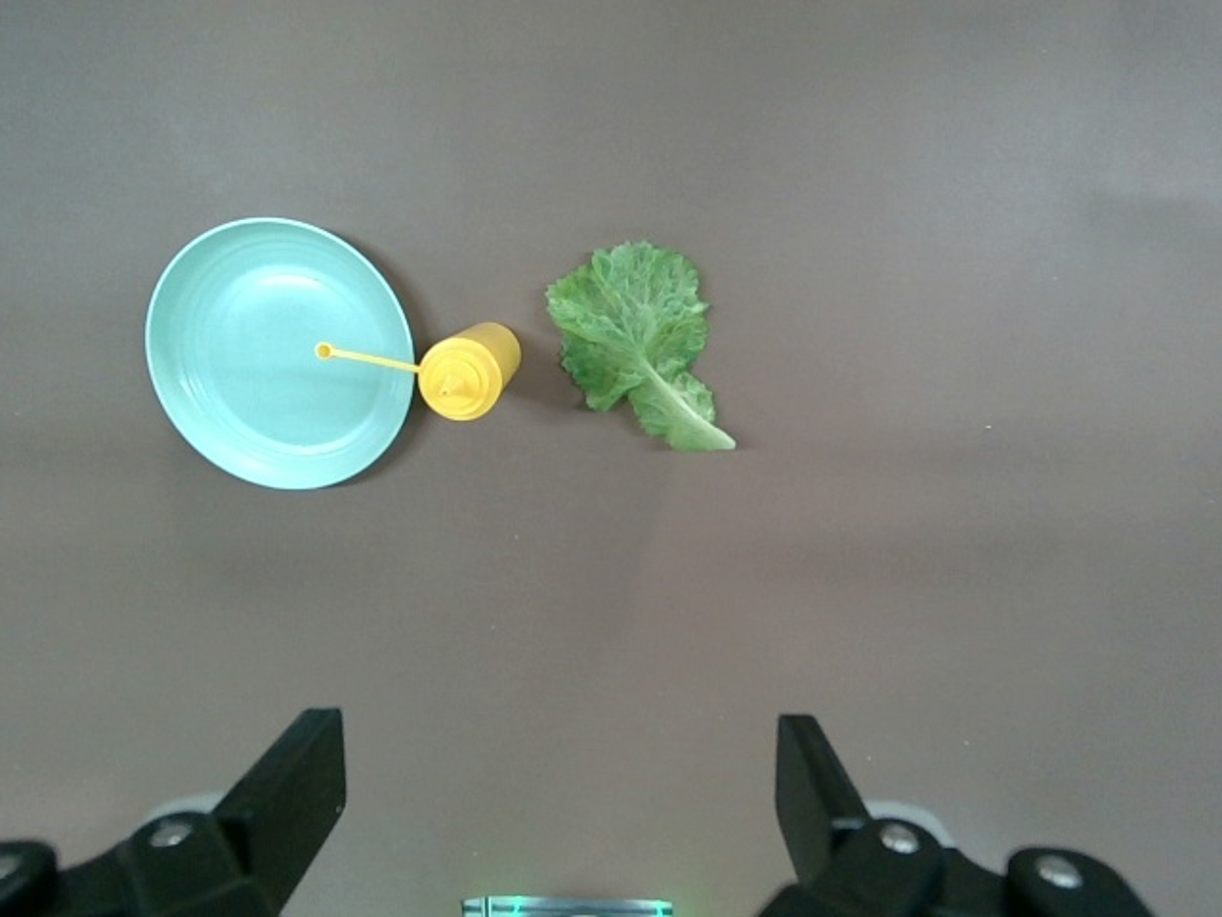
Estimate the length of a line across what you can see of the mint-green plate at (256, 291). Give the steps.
Physical size ≈ 19.7 cm
Edges: (279, 220), (279, 486)
Size in the image = 486 - 220 = 266 px
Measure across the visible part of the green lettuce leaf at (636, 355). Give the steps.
Physical size ≈ 13.9 cm
Edges: (616, 247), (652, 434)
Size in the image = √((652 - 616)² + (434 - 247)²) = 190 px
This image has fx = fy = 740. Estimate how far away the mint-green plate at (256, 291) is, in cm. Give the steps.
Distance from the camera = focal length · physical size / size in the image = 740 · 19.7 / 266 = 54.8 cm
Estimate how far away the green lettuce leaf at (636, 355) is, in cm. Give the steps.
Distance from the camera = focal length · physical size / size in the image = 740 · 13.9 / 190 = 54.1 cm
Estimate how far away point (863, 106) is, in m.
0.517
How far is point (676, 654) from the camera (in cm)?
62.1
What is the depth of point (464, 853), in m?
0.672
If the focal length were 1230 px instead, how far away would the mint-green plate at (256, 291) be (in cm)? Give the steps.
Distance from the camera = focal length · physical size / size in the image = 1230 · 19.7 / 266 = 91.1 cm
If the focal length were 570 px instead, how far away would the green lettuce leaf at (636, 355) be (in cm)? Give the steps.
Distance from the camera = focal length · physical size / size in the image = 570 · 13.9 / 190 = 41.7 cm
